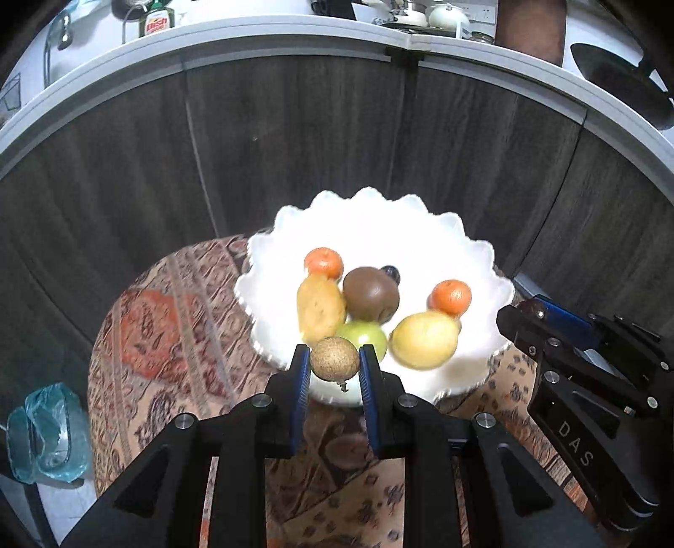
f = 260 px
> Find the distance between the green fruit at pixel (359,334) and the white scalloped bowl at pixel (373,231). Use cm. Digits only.
17.7
> Please report the distance between the lens and the white scalloped bowl at pixel (373,231). Use cm. Digits only.
34.4
> Any idea how wide the small tan round fruit at pixel (333,358) is? Use cm. Digits only.
2.2
> Who is nearer to the camera, the green fruit at pixel (359,334) or the small tan round fruit at pixel (333,358)?
small tan round fruit
